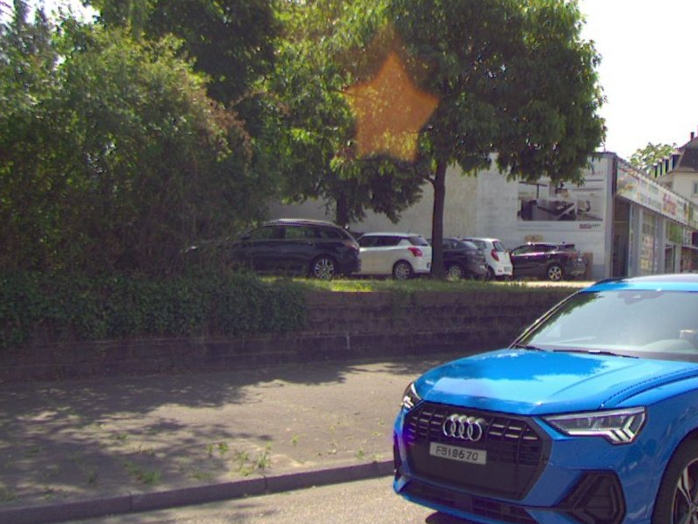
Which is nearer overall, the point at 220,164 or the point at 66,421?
the point at 66,421

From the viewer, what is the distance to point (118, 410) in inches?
353

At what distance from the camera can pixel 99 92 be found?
36.3 ft

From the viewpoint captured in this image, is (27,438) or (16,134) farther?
(16,134)

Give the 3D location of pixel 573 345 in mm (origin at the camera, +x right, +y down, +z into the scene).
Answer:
(1419, 510, 5414)

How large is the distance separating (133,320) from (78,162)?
2122 mm

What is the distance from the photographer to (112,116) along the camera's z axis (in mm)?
10873

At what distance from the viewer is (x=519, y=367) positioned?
16.3 ft

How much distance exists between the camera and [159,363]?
39.5ft

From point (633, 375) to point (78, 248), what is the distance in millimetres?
9147

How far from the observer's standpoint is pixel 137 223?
12120 mm

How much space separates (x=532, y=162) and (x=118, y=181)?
449 inches

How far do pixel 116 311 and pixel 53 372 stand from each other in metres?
1.10

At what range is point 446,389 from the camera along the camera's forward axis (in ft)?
16.4

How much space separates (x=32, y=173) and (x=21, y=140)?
41 cm

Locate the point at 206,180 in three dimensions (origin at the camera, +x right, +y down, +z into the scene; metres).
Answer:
(-2.16, -1.18, 13.20)

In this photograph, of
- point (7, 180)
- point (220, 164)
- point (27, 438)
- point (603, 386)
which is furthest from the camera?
point (220, 164)

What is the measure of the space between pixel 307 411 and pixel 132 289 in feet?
12.8

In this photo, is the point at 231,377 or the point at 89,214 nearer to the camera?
the point at 231,377

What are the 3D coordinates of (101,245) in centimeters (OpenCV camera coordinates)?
(-345, -22, 1220)

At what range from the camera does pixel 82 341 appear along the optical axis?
11.4m

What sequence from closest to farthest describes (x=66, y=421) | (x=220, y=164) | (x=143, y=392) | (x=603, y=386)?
(x=603, y=386), (x=66, y=421), (x=143, y=392), (x=220, y=164)

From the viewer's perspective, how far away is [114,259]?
472 inches
